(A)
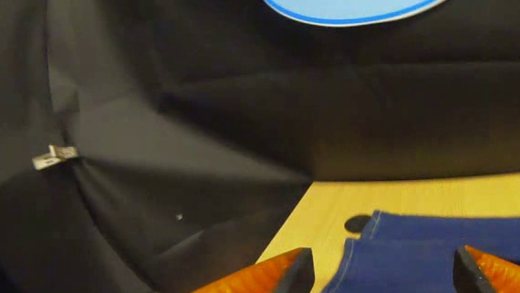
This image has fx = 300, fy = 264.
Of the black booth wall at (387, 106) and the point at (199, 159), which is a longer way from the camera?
The point at (199, 159).

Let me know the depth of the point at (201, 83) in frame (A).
55.3 centimeters.

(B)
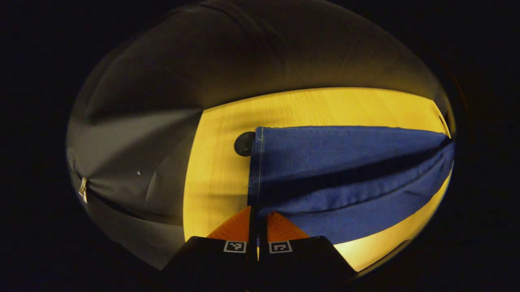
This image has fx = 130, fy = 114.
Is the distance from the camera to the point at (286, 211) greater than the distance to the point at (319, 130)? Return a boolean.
False

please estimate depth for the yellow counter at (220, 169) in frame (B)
31.4 centimeters.

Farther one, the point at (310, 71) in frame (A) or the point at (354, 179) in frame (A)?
The point at (354, 179) in frame (A).

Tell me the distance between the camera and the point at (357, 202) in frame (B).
18.3 centimeters.

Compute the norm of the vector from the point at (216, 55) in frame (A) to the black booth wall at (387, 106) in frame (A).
31.3 centimeters.

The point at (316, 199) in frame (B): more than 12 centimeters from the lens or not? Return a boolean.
True

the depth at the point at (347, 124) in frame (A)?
48.8 centimeters.

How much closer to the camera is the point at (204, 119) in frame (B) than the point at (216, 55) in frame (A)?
9.3 centimeters.

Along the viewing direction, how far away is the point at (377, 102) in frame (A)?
43.2 centimeters.

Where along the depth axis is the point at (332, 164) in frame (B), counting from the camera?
23.7 centimeters.

